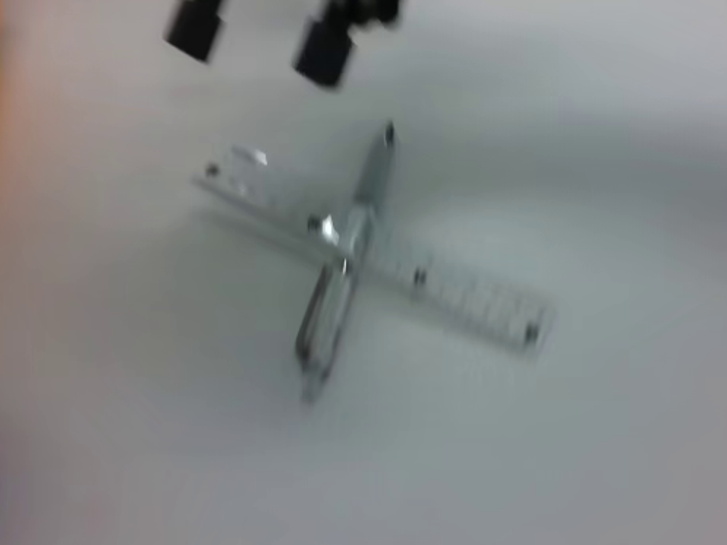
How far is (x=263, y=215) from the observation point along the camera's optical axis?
399mm

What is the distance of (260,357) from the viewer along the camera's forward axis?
1.164 feet

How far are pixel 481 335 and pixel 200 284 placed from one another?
11.9cm

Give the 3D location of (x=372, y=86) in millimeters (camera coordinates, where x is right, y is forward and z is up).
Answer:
(5, 455, 95)

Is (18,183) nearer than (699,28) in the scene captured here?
Yes

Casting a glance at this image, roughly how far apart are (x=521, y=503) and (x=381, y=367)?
0.07 m

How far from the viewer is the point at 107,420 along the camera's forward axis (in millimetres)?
333

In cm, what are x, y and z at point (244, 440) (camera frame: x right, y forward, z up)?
(-4.4, 33.2, -6.3)

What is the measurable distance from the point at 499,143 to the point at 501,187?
30 millimetres

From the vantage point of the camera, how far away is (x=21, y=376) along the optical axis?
0.34m

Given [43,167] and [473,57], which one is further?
[473,57]

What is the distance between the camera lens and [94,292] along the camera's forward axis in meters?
0.37

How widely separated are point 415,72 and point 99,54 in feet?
0.53

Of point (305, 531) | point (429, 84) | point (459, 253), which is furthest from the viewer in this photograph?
point (429, 84)

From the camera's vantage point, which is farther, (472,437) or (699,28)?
(699,28)

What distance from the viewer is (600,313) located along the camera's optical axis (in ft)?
1.25

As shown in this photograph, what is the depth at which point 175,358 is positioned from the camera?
35.1 cm

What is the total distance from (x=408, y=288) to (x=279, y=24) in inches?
7.30

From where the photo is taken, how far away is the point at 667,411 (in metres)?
0.36

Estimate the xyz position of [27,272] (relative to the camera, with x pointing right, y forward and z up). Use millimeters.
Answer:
(-141, 370, 0)

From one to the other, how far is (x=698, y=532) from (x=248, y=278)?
0.20 m

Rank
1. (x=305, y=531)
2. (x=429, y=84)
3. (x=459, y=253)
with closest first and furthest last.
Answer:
(x=305, y=531) < (x=459, y=253) < (x=429, y=84)

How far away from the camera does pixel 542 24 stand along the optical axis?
19.61 inches
